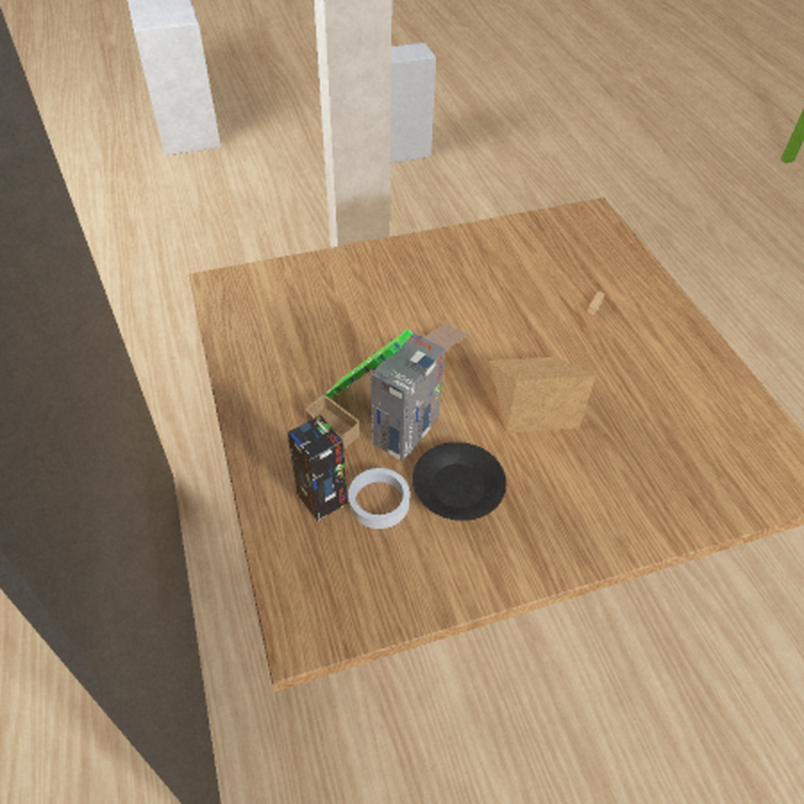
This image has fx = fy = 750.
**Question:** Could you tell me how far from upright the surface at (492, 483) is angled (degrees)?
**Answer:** 64

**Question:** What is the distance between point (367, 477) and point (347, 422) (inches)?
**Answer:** 4.9

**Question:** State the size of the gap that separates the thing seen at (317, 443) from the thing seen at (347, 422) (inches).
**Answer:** 2.4

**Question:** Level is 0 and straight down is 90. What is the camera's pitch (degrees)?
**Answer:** 50

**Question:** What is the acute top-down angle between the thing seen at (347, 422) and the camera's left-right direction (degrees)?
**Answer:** 42

